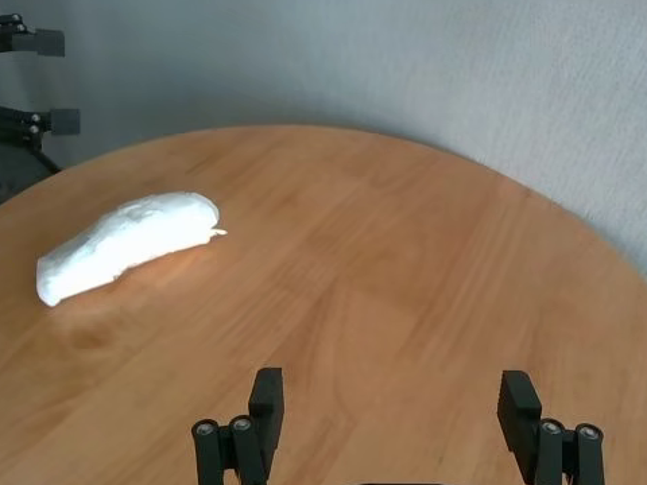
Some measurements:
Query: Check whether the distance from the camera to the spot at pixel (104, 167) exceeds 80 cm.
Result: no
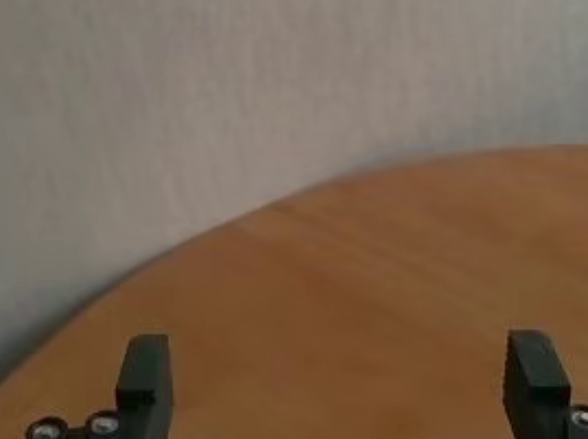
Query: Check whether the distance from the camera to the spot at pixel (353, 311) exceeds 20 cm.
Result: yes
